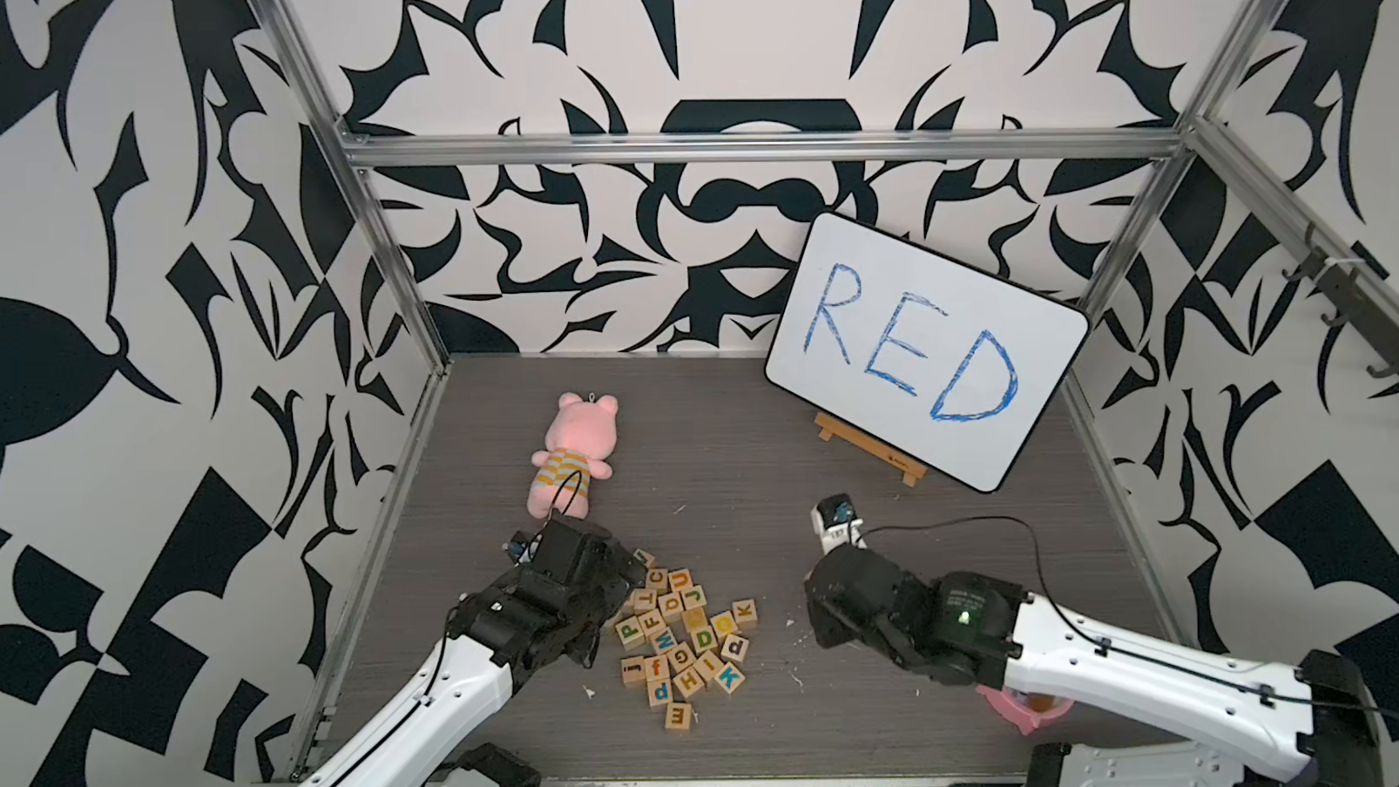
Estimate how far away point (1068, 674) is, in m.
0.478
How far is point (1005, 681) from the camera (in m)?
0.515
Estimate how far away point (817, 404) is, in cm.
108.7
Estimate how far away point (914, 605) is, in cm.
56.0
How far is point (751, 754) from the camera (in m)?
0.809
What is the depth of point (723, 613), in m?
0.892
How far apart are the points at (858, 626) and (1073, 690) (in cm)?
16.8
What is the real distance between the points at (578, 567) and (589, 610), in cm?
7.4
